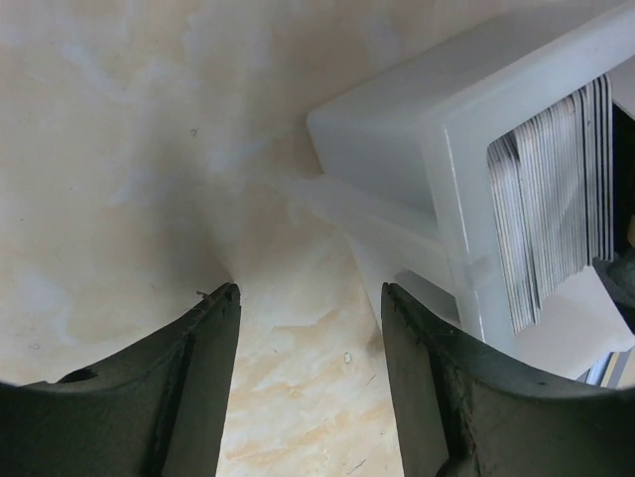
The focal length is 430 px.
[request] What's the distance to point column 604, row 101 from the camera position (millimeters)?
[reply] 101
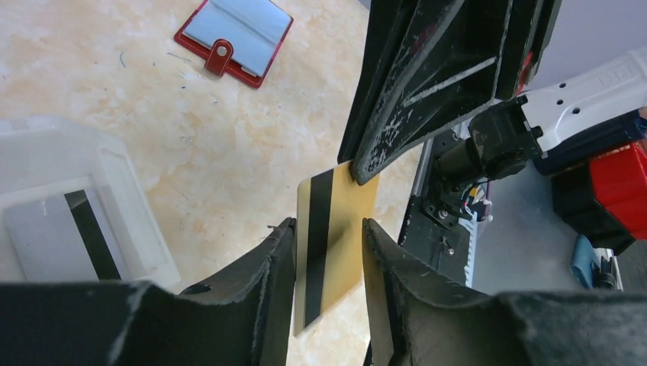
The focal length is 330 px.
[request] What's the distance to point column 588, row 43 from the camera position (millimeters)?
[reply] 597
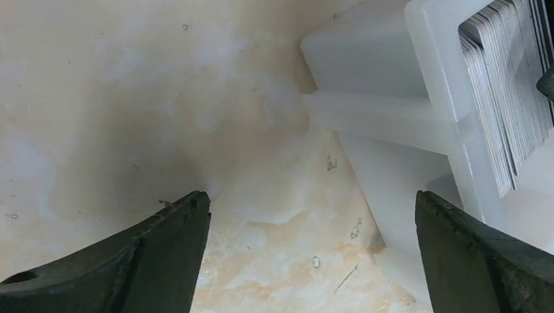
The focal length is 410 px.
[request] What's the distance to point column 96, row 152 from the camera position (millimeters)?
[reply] 138
